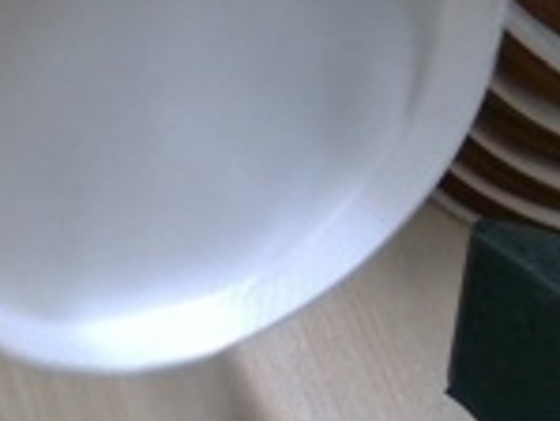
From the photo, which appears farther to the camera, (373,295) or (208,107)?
(373,295)

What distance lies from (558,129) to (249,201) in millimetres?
78

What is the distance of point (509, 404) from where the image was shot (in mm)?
99

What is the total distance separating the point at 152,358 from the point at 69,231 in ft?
0.061

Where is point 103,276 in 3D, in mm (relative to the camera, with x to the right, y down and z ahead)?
(-19, 7, 86)

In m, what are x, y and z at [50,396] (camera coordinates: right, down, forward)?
(-0.047, 0.038, 0.162)

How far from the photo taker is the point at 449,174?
0.599ft

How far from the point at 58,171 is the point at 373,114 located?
0.116 feet

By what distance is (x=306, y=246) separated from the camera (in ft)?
0.317

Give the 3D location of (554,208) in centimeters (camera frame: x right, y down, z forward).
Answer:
(5.1, 0.0, 17.5)

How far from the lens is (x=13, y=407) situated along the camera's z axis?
160mm

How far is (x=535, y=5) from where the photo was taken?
139mm

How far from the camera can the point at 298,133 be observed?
9.0 cm

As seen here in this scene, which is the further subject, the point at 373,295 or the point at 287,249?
the point at 373,295

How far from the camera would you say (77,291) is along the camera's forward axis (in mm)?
84

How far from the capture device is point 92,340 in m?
0.085

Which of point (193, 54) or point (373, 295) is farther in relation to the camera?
point (373, 295)

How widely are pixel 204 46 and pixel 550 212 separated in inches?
4.55

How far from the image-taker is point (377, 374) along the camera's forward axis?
0.176 m

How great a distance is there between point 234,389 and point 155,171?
3.77 inches

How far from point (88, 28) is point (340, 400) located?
120 mm
